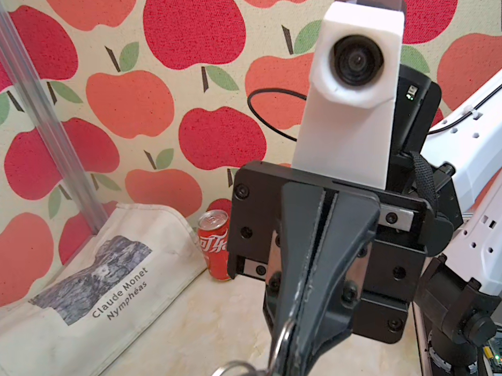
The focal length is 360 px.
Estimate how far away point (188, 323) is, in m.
0.608
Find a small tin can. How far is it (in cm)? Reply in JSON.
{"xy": [215, 220], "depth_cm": 63.3}
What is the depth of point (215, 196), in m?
0.816
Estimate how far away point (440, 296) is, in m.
0.425
